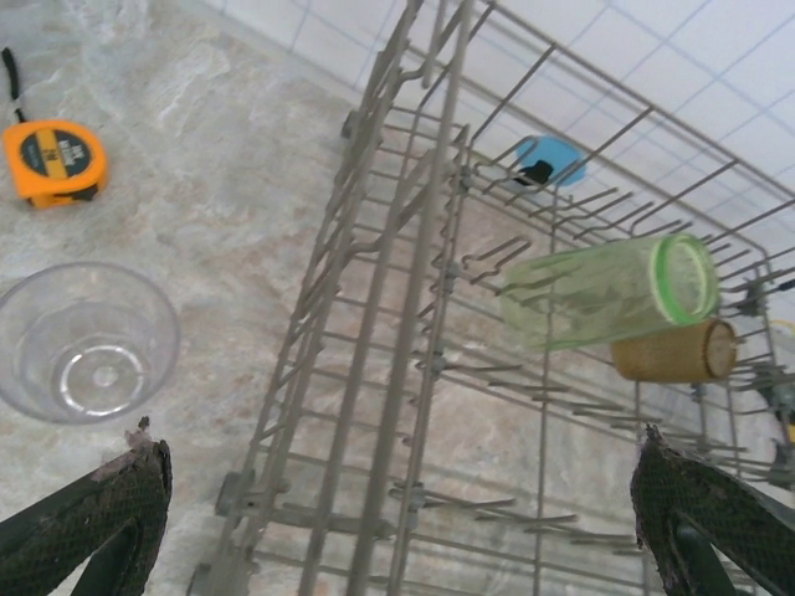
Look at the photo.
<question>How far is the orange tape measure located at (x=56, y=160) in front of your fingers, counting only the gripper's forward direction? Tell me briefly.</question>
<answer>About 0.268 meters along the axis.</answer>
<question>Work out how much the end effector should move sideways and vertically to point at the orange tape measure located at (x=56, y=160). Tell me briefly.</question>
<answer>Shift it 0.236 meters to the left and 0.006 meters up.</answer>
